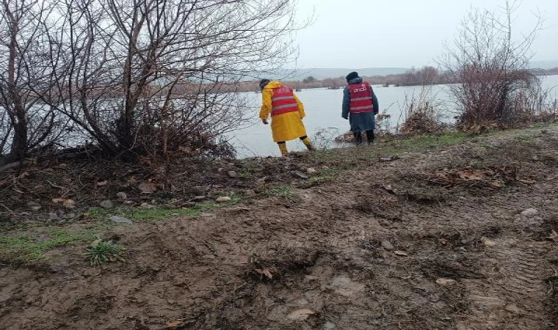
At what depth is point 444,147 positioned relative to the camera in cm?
581

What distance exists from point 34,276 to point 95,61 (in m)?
2.55

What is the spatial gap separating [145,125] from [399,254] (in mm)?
3160

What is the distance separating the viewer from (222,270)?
8.50 feet

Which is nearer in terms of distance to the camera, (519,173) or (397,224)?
(397,224)

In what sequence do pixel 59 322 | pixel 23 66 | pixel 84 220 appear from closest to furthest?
1. pixel 59 322
2. pixel 84 220
3. pixel 23 66

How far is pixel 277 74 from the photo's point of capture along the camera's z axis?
18.9ft

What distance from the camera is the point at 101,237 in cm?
280

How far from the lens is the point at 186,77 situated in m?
4.71

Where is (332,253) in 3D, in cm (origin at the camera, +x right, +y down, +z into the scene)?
(37, 60, 282)

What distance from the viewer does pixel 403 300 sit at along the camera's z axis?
2.34 meters

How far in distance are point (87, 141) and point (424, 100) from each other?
771 cm

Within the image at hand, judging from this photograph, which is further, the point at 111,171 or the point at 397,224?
the point at 111,171

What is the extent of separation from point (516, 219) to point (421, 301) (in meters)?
1.56

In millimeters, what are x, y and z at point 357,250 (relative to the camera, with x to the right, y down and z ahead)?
(544, 590, 2871)

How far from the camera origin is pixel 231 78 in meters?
5.12

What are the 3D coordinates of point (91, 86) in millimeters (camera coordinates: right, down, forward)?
(-1899, -799, 4215)

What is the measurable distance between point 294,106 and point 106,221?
14.7 ft

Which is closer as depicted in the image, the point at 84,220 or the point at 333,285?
the point at 333,285

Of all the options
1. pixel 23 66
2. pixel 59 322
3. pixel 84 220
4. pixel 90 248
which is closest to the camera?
pixel 59 322

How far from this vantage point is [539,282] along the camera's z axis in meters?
2.46

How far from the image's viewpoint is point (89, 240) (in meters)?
2.76

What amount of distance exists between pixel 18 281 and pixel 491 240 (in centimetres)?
308
